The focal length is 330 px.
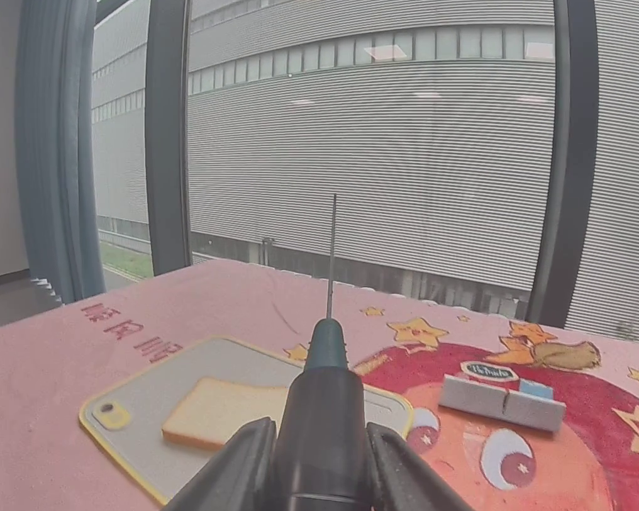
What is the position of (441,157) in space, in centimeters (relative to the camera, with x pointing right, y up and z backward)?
(34.6, 27.7, -88.0)

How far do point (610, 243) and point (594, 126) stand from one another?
304mm

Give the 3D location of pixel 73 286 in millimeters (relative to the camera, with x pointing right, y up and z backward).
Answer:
(-1496, -183, -1715)

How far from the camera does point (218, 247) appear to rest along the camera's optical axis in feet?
4.670

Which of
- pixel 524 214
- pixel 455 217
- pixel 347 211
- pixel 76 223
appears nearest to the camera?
pixel 524 214

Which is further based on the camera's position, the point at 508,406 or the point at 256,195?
the point at 256,195

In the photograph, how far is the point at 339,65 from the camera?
3.162 feet

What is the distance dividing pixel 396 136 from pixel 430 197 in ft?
0.679

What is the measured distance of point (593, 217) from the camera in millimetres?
666

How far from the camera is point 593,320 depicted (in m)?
0.705

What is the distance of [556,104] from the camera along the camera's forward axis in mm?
684

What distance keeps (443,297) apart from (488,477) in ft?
2.598

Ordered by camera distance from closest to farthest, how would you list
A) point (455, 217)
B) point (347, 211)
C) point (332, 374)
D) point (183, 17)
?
point (332, 374) < point (455, 217) < point (347, 211) < point (183, 17)

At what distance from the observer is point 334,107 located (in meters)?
1.007

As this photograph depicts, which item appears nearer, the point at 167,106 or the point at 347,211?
the point at 347,211

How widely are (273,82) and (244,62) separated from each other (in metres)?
0.175

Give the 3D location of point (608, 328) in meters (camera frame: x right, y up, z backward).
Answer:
(0.765, -0.192, -0.687)

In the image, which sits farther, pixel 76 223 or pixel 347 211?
pixel 76 223

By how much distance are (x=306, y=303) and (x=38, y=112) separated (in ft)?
7.327

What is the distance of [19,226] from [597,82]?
3.814m

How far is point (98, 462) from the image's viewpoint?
20.3 cm

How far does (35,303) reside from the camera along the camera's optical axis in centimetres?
201.5

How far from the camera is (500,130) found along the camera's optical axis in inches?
30.81
